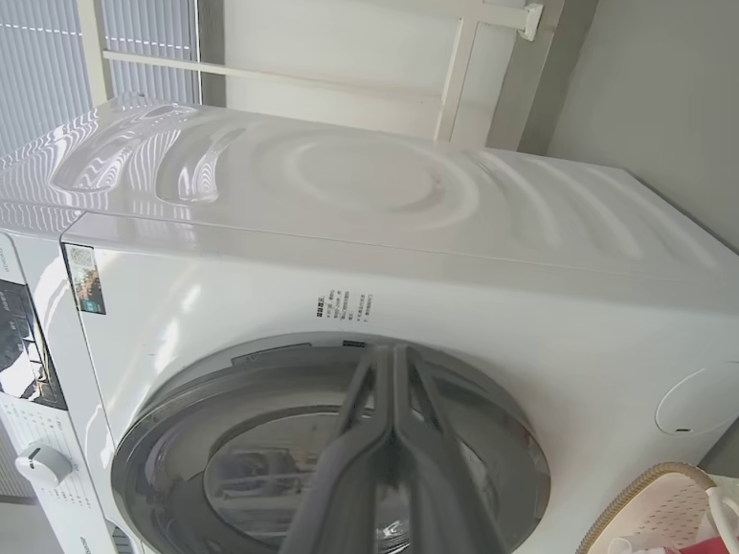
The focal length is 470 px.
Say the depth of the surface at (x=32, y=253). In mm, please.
Approximately 407 mm.
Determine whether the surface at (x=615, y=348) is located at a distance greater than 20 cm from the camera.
Yep.
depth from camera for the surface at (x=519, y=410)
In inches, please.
Approximately 18 in.
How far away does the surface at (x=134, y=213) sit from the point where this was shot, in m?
Approximately 0.45 m.
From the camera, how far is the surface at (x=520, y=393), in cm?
Approximately 45 cm.
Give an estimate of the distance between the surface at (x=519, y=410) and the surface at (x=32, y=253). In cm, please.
Approximately 47 cm.
